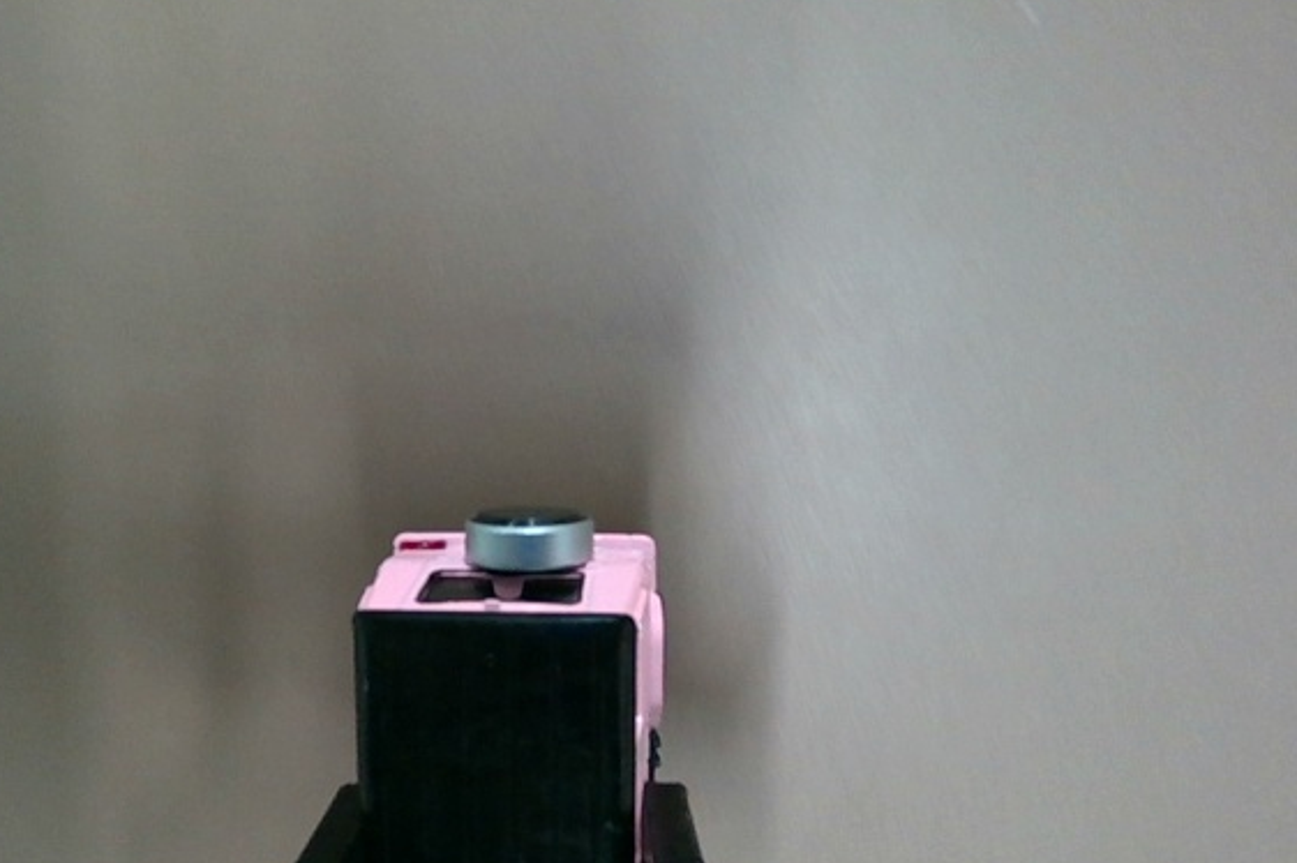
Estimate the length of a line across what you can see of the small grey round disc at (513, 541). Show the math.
Real size ~ 2.0 cm
Endpoints: (467, 541), (591, 541)
Size in pixels = 591 - 467 = 124 px
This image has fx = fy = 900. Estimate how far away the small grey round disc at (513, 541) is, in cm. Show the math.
Depth = focal length * real size / size in pixels = 900 * 2.0 / 124 = 14.5 cm
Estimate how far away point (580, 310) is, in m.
0.184
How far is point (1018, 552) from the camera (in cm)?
18.2
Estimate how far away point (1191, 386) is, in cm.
17.5
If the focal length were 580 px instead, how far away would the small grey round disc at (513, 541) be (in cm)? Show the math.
Depth = focal length * real size / size in pixels = 580 * 2.0 / 124 = 9.4 cm
